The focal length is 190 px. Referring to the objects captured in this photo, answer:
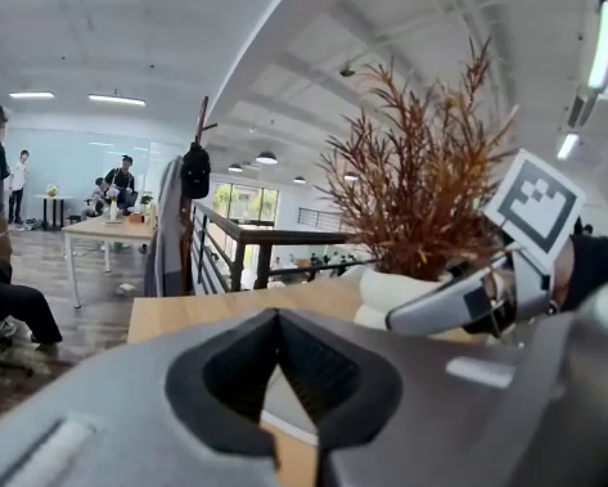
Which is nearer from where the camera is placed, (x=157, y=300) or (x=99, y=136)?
(x=157, y=300)

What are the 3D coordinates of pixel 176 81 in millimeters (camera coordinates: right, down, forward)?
(-2464, -3224, 2503)

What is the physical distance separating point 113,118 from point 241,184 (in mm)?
3981

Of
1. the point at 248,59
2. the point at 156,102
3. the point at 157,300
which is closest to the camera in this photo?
the point at 157,300

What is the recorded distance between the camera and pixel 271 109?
3.655 meters

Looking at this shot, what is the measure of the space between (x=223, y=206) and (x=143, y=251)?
3.389 m

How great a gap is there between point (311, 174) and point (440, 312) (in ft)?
21.804

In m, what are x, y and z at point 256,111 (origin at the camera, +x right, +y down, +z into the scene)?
(-1.057, -3.164, 3.853)

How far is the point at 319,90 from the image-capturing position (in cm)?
314.2

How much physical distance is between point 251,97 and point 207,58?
134.0 cm

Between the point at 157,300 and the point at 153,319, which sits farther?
the point at 157,300

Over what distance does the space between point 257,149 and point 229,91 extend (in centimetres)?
461.4

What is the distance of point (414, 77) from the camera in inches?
93.43

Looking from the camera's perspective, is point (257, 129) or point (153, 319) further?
point (257, 129)

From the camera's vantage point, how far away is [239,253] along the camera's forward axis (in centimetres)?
94.2

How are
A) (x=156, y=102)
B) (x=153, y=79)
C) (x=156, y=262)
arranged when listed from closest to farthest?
(x=156, y=262)
(x=153, y=79)
(x=156, y=102)

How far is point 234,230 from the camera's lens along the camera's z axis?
38.66 inches

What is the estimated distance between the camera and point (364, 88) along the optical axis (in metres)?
2.839

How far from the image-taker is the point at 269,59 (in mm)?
930

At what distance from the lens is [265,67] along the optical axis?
1009mm

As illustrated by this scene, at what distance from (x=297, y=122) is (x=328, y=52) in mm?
2446

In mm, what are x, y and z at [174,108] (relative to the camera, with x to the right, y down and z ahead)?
(-2843, -2994, 3047)

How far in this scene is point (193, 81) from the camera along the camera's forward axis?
102.95 inches
